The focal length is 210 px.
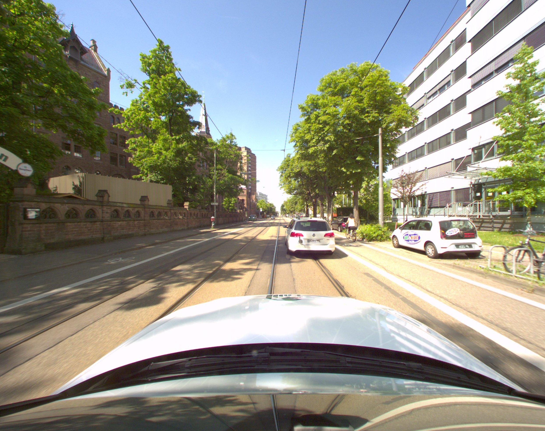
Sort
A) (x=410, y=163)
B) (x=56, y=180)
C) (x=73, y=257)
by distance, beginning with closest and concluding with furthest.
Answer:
(x=73, y=257) < (x=56, y=180) < (x=410, y=163)

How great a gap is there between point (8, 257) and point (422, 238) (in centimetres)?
1517

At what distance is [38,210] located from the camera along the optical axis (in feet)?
29.0

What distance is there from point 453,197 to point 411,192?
195 inches

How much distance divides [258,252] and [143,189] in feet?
53.2

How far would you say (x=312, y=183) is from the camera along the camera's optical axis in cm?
3158

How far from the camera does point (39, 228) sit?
29.3 ft

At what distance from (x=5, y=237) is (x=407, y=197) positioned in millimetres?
31147

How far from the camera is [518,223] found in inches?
453

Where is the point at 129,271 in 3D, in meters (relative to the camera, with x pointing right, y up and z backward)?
(-3.98, -1.55, -6.07)

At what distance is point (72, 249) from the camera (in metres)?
9.69

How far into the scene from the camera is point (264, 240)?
12669 millimetres

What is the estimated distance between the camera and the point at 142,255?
28.5 ft

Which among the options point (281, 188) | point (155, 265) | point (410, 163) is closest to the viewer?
point (155, 265)

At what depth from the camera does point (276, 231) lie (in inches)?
748

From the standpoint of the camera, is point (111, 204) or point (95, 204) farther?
point (111, 204)

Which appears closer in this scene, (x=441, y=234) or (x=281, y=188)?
(x=441, y=234)

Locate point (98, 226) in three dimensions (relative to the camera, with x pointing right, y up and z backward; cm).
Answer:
(-935, -57, -1178)

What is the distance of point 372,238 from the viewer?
12999 millimetres

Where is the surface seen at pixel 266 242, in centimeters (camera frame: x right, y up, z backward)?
(-28, -147, -1180)

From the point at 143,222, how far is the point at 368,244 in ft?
48.8

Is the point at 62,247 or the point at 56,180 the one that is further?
the point at 56,180

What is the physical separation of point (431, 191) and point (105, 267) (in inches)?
1204
